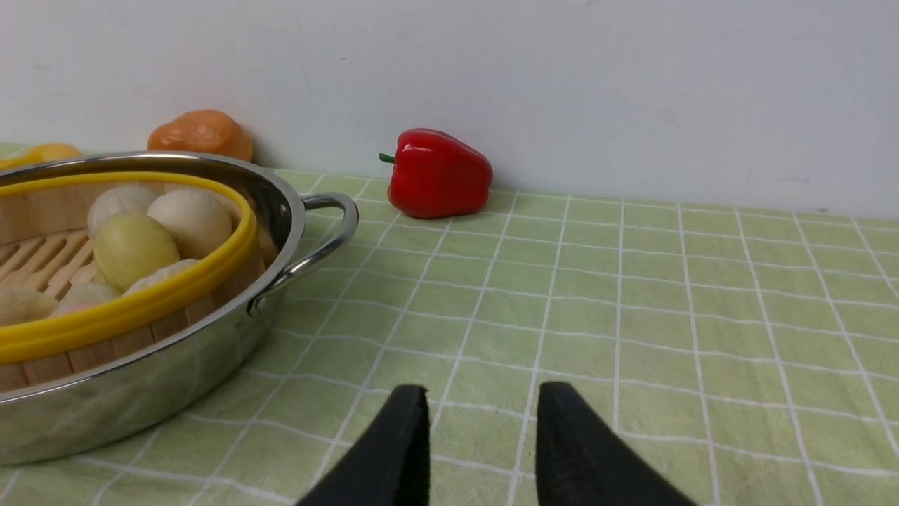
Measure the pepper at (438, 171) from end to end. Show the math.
Real span ≈ 8.7 cm
Endpoints: (391, 178), (489, 164)
Apparent span = sqrt((489 - 391)^2 + (178 - 164)^2) = 99 px
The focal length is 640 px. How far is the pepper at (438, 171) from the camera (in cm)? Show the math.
Depth = focal length * real span / apparent span = 640 * 8.7 / 99 = 56.2 cm
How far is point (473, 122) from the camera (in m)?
0.583
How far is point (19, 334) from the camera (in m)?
0.278
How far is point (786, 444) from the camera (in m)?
0.340
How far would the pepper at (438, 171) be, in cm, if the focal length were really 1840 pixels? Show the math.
Depth = focal length * real span / apparent span = 1840 * 8.7 / 99 = 161.7 cm
